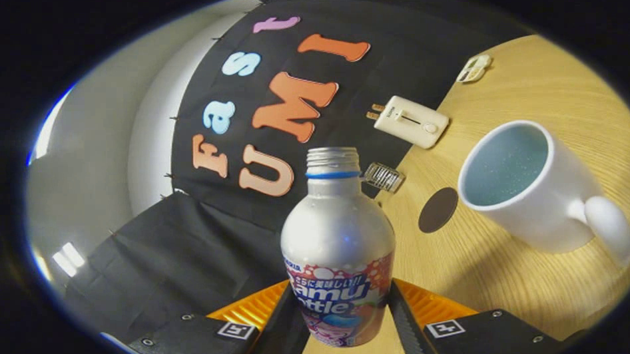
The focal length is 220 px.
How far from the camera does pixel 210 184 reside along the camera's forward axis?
1.338 m

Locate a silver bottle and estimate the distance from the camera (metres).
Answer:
(337, 252), 0.093 metres

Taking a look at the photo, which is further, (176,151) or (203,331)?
(176,151)

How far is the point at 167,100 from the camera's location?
1222mm

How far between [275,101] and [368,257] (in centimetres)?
97.8

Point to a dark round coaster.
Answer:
[438,210]

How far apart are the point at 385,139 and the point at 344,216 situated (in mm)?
862

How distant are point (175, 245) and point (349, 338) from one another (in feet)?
4.489

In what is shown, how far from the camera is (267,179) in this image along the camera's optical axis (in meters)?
1.191

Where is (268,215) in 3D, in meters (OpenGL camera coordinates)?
(-0.297, -0.276, -1.343)

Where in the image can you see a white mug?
(536, 189)

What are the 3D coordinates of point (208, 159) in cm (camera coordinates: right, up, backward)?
(-65.2, 14.4, -123.2)

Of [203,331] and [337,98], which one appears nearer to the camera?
[203,331]

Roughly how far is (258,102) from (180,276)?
112.4 centimetres

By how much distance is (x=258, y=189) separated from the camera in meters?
1.245

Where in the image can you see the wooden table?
[543, 86]

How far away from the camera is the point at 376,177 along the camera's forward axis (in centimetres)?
70.4

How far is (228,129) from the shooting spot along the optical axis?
1.086 metres

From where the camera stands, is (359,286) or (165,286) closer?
(359,286)

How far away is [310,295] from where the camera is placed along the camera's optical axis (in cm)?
10.2

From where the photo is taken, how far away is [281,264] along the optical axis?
47.66 inches
